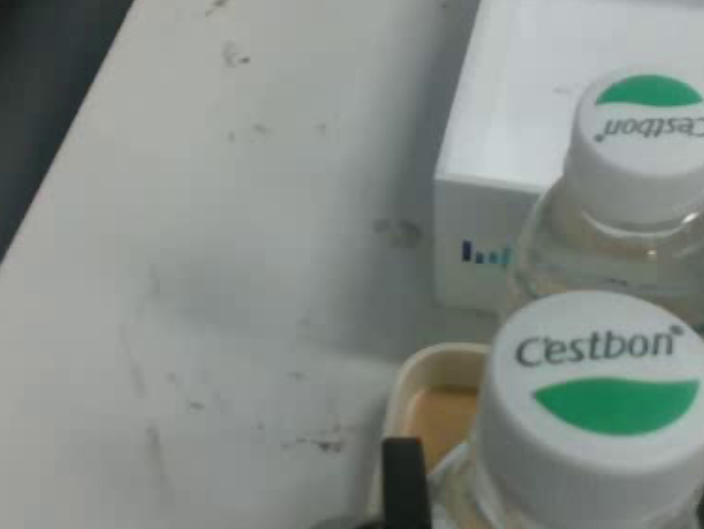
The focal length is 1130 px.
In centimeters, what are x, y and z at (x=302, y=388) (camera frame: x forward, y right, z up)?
(42.7, -1.9, -4.7)

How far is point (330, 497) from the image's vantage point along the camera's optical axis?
1.319 ft

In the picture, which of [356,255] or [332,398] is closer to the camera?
[332,398]

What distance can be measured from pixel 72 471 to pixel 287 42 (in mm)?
221

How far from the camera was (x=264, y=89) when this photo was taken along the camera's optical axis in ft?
1.678

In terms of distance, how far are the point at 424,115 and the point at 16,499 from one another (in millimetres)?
230

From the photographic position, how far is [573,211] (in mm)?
255

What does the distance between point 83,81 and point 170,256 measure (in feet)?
1.783

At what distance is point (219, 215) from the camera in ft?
1.560

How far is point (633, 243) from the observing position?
0.826ft

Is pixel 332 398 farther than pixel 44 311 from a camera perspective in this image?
No

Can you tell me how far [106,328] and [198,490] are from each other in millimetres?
81

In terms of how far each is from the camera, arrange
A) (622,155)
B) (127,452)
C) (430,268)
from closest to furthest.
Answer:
(622,155)
(127,452)
(430,268)

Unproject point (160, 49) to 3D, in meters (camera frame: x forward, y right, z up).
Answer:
(0.529, -0.088, 0.099)

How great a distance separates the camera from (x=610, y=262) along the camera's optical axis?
257 millimetres

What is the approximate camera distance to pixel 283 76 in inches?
20.26

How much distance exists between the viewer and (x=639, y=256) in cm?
25.4

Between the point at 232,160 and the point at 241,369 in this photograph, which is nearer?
the point at 241,369

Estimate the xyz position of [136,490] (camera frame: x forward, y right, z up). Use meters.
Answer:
(0.410, -0.078, -0.082)

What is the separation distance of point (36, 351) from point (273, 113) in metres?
0.146

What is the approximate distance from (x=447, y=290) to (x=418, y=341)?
0.073 ft

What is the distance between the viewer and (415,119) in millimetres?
495

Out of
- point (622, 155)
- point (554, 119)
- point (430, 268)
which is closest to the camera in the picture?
point (622, 155)
